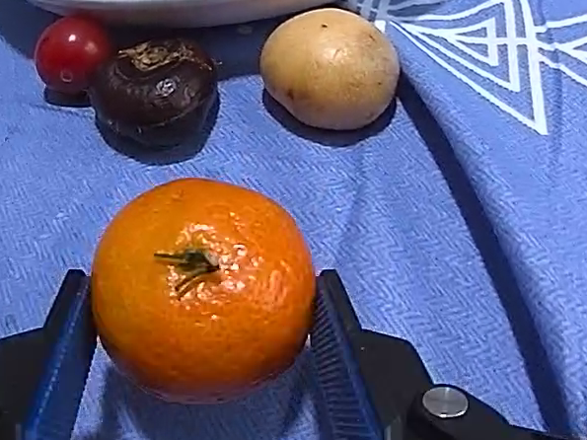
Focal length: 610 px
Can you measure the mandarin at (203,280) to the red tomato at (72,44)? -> 13.2 centimeters.
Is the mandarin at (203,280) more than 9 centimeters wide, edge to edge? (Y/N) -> N.
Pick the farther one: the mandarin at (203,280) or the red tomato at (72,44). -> The red tomato.
